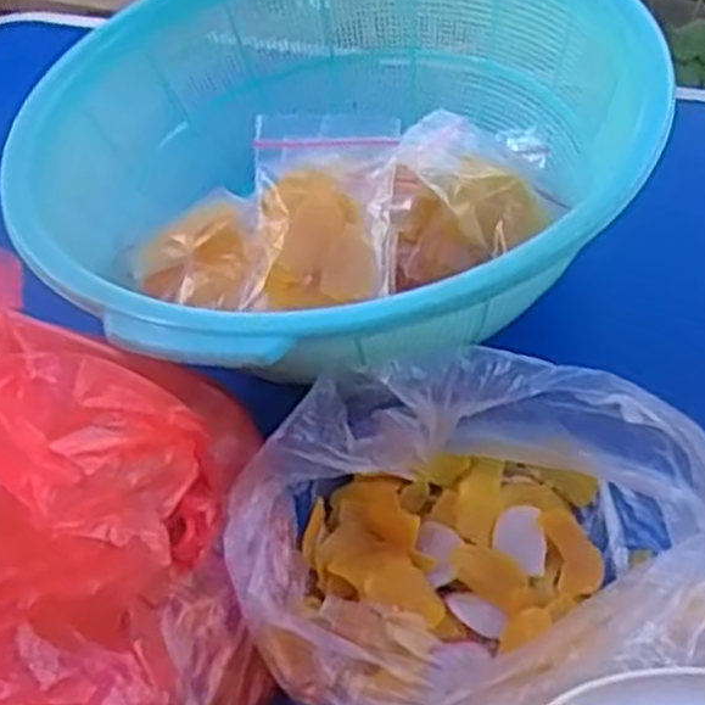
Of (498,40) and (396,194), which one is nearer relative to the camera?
(396,194)

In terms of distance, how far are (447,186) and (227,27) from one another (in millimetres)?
204

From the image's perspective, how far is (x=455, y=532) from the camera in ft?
1.244

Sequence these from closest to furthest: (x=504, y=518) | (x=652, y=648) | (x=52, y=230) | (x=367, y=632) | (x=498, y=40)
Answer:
(x=652, y=648)
(x=367, y=632)
(x=504, y=518)
(x=52, y=230)
(x=498, y=40)

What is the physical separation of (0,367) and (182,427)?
73 mm

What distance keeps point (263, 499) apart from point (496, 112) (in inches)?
11.03

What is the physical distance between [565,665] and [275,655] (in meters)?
0.101

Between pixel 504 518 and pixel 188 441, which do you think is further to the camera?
pixel 504 518

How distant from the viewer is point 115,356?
0.365m

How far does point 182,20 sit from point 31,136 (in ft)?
0.411

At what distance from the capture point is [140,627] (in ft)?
1.061

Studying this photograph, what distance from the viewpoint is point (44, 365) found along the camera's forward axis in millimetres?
276

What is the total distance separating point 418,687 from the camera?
33.1 centimetres

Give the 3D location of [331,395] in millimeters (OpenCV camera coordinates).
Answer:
(-8, 16, 362)

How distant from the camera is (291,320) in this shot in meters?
0.357

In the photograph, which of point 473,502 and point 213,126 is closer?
point 473,502

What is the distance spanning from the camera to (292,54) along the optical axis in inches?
22.46

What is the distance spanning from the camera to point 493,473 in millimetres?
406

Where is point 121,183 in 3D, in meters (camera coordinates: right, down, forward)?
(-0.121, -0.089, 0.509)

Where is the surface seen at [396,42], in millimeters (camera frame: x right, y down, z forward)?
(26, -183, 564)

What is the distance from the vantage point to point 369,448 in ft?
1.270

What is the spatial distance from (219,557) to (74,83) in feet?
0.898

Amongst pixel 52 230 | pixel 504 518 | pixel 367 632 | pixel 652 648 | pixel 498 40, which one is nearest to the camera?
pixel 652 648
